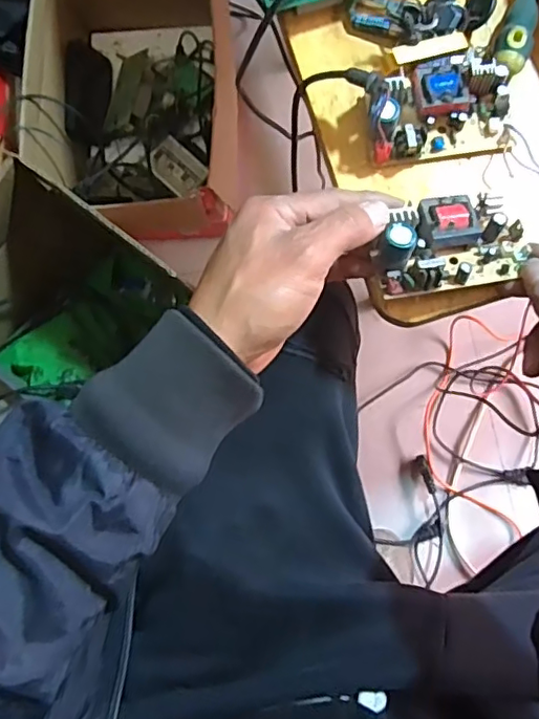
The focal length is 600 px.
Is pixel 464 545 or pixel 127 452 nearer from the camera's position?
pixel 127 452

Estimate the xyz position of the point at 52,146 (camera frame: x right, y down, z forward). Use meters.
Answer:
(-0.311, -0.310, 0.858)

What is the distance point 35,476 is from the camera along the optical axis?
289 mm

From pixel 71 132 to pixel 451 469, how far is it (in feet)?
2.522

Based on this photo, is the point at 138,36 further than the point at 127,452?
Yes

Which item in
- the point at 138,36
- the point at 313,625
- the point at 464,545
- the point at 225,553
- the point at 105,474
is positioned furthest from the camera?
the point at 138,36

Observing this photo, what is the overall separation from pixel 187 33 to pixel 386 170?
2.241 feet

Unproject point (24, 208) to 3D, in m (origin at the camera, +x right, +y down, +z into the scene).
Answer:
(-0.283, -0.179, 0.703)

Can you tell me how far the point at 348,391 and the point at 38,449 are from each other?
23.3 centimetres

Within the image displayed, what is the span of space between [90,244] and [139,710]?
0.573 m

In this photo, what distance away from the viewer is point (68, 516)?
27.9 centimetres

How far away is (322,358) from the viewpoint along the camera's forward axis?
16.83 inches

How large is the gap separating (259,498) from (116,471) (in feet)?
0.506

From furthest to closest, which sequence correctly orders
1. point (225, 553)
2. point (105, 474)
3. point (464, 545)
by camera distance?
1. point (464, 545)
2. point (225, 553)
3. point (105, 474)

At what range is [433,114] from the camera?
0.371m

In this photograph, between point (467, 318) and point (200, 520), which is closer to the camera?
point (200, 520)

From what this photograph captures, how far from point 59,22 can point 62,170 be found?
23.1cm

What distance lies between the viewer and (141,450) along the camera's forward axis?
0.973 feet

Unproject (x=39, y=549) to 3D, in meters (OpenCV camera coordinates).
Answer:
(-0.100, 0.082, 0.283)

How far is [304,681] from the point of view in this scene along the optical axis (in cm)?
45.2

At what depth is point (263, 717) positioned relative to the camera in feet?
1.420

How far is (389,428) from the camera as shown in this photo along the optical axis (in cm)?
91.2

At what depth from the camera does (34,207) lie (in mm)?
708
